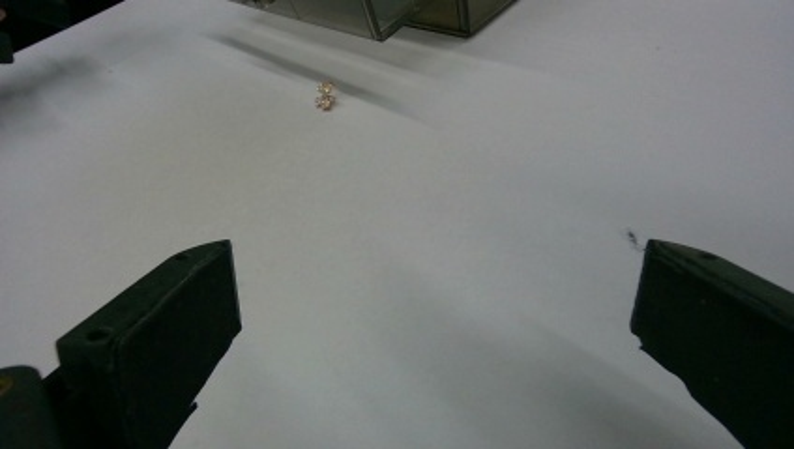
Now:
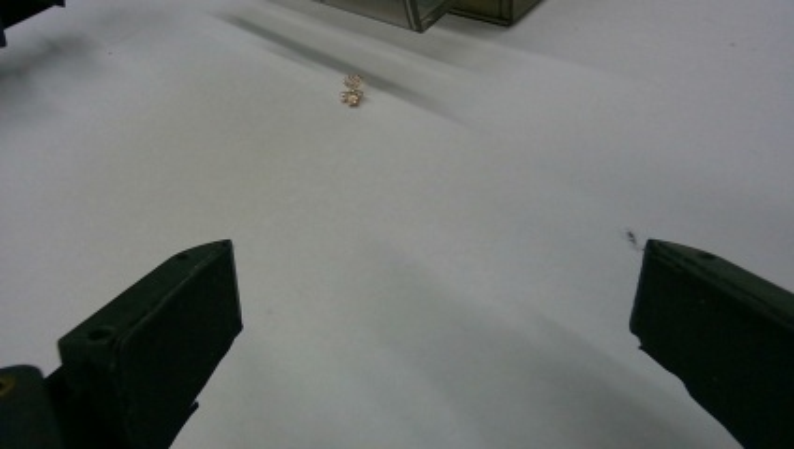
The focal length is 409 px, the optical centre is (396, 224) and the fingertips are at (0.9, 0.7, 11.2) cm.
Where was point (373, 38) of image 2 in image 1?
[347, 51]
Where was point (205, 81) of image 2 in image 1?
[195, 93]
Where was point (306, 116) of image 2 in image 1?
[284, 121]
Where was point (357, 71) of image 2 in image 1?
[331, 80]
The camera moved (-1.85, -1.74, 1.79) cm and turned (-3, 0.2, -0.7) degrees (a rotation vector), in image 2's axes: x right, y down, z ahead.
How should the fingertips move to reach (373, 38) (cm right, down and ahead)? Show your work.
Same point in image 1: (347, 51)
Lens distortion: small
Without the rotation = (347, 51) rotated by (3, -0.2, 0.7) degrees = (347, 24)
Disparity in x = 347 - 373 = -26 px
Pixels from centre = 347 - 396 = -49 px
Depth = (focal length · move right - pixels from centre · move ahead) / disparity = (409 · (-1.85) - (-49) · 1.79) / (-26) = (-756.65 - (-87.71)) / (-26) = -668.94 / (-26) = 25.7 cm
Right of the camera = (x - centre x) · depth / focal length = (373 - 396) · 25.7 / 409 = -1.4 cm
Down from the camera = (y - centre y) · depth / focal length = (38 - 224) · 25.7 / 409 = -11.7 cm
From the fingertips = (right, down, depth) - fingertips = (-1.4, -11.7, 25.7) - (0.9, 0.7, 11.2) = (-2.3, -12.4, 14.5) cm
Between the fingers? no
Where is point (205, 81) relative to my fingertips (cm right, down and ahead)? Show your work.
Same point in image 1: (195, 93)
Lens distortion: small
Without the rotation = (195, 93) rotated by (3, -0.2, 0.7) degrees = (191, 66)
Disparity in y = 66 - 81 = -15 px
Pixels from centre = 66 - 224 = -158 px
Depth = (focal length · move down - pixels from centre · move ahead) / disparity = (409 · (-1.74) - (-158) · 1.79) / (-15) = (-711.66 - (-282.82)) / (-15) = -428.84 / (-15) = 28.6 cm
Right of the camera ≈ -13.5 cm
Down from the camera ≈ -10.1 cm
From the fingertips = (right, down, depth) - fingertips = (-13.5, -10.1, 28.6) - (0.9, 0.7, 11.2) = (-14.4, -10.8, 17.4) cm
Between the fingers? no
